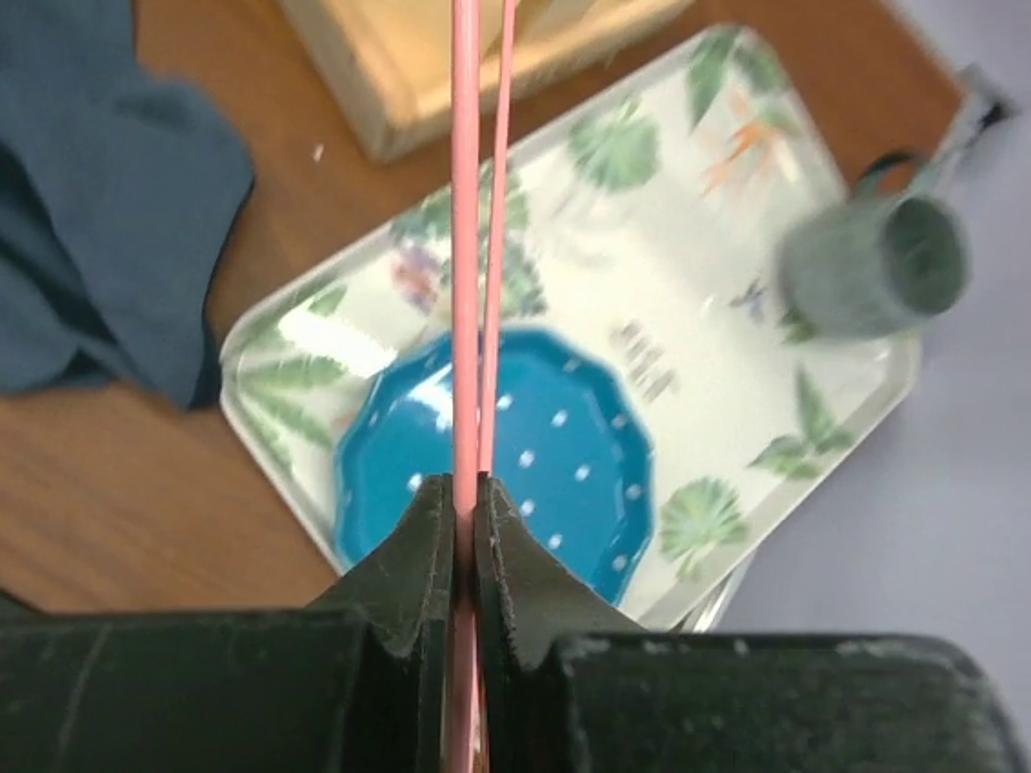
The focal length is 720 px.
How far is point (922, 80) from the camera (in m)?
0.587
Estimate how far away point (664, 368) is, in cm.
48.1
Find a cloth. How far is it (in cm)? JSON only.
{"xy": [68, 188], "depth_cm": 31.8}
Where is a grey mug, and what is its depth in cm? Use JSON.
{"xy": [877, 262], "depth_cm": 43.8}
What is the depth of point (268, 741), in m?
0.031
